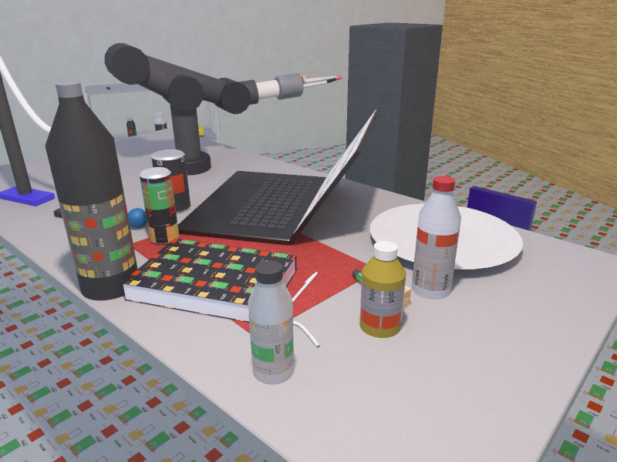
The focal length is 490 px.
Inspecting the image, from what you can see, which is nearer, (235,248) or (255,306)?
(255,306)

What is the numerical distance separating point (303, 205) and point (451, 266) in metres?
0.397

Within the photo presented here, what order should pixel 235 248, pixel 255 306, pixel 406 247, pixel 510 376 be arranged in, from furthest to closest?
pixel 406 247, pixel 235 248, pixel 510 376, pixel 255 306

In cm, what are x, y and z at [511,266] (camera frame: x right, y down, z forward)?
(34.1, 6.0, 82.6)

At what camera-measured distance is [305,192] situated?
1.100 m

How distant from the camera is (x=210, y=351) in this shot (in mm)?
635

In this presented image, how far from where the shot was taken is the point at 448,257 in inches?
27.98

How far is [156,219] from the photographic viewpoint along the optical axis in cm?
87.4

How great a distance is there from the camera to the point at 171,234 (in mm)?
897

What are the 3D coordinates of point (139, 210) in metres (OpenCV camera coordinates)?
(-0.327, -0.039, 0.951)

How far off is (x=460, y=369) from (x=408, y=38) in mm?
1501

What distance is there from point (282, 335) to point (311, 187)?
615mm

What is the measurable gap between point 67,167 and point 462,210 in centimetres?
71.7

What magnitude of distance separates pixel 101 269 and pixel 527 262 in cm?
68.6

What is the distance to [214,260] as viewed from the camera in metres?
0.786

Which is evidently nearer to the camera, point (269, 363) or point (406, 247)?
point (269, 363)

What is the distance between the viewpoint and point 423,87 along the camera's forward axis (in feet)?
6.517

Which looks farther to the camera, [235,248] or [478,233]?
[478,233]

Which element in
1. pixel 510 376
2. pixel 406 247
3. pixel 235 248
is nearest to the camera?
pixel 510 376

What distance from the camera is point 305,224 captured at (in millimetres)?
869

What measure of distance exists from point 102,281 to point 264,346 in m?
0.311

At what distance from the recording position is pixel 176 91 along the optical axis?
3.785ft

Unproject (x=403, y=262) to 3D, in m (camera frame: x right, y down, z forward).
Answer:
(0.162, 0.055, 0.839)
